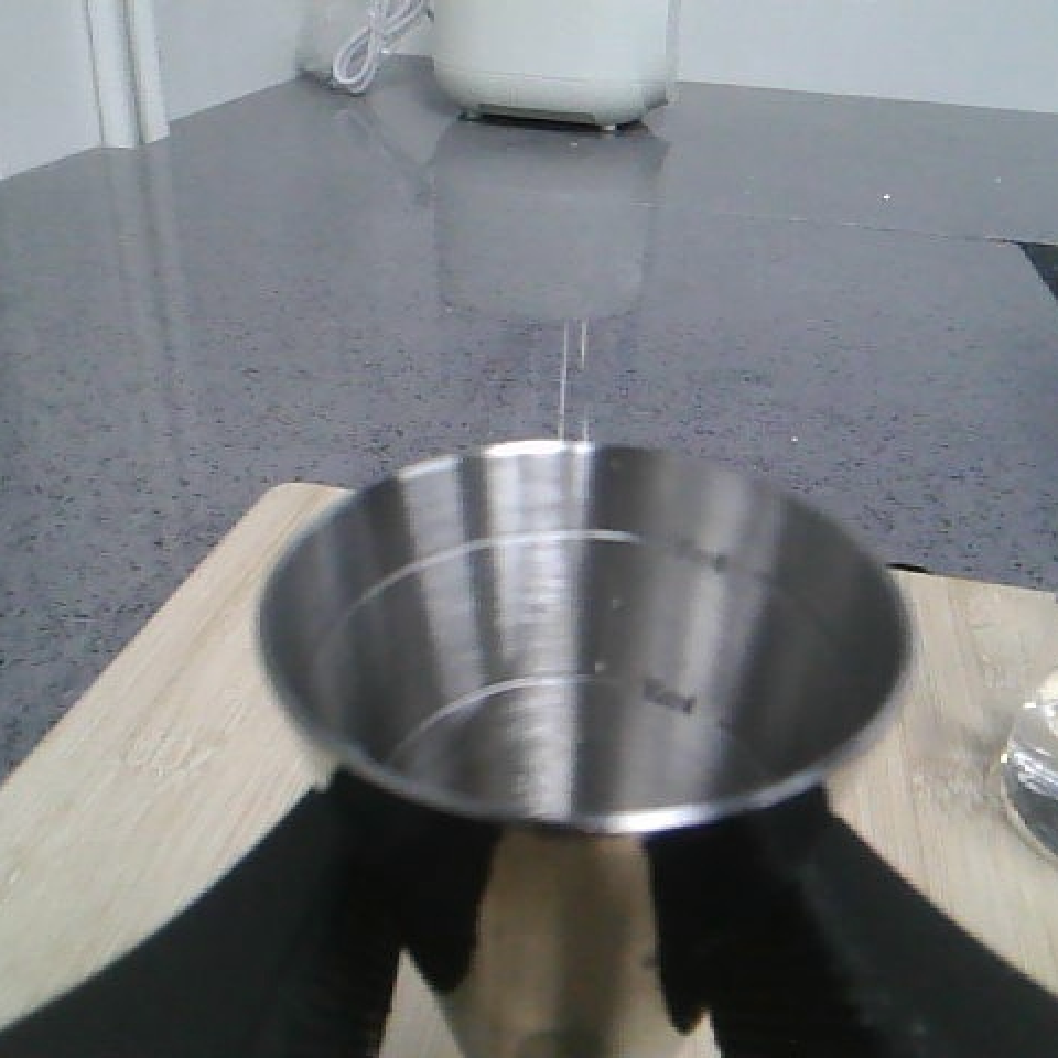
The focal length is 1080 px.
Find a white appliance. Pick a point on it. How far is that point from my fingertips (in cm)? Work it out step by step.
Where the fingertips would meet: pixel (557, 794), depth: about 11.6 cm
White appliance: pixel (552, 60), depth: about 89.3 cm
Ahead = object depth - fingertip depth = 89.3 - 11.6 = 77.7 cm
Right of the fingertips: about -0.7 cm
Down from the fingertips: about -38.0 cm
Straight-line distance = sqrt(ahead^2 + right^2 + down^2) = sqrt(77.7^2 + (-0.7)^2 + (-38.0)^2) = 86.5 cm
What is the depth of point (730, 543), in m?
0.11
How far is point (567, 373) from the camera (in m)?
0.46
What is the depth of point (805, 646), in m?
0.10
